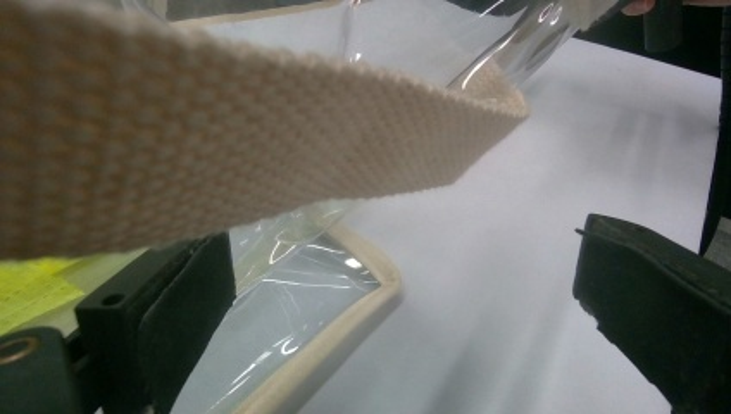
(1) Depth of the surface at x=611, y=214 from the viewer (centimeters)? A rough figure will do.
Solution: 24 cm or so.
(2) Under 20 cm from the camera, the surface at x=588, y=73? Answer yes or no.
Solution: no
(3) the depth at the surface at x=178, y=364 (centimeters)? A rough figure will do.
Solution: 6 cm, roughly.
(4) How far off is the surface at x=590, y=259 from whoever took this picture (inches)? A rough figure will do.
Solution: About 3 in from the camera.
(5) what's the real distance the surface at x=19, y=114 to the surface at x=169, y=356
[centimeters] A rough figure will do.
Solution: Best guess: 5 cm.
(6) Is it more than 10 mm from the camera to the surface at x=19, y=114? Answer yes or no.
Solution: yes
